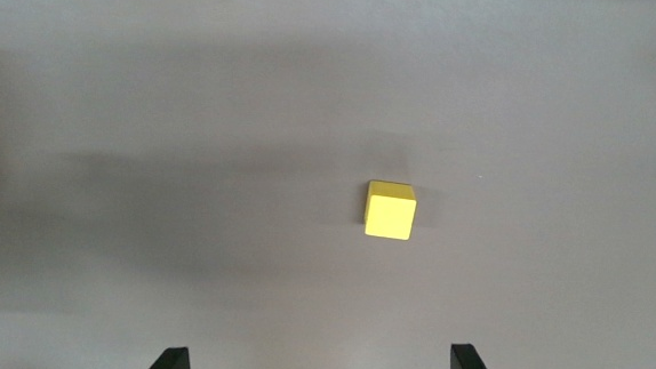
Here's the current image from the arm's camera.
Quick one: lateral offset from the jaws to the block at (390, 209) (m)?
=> Right: 0.058 m.
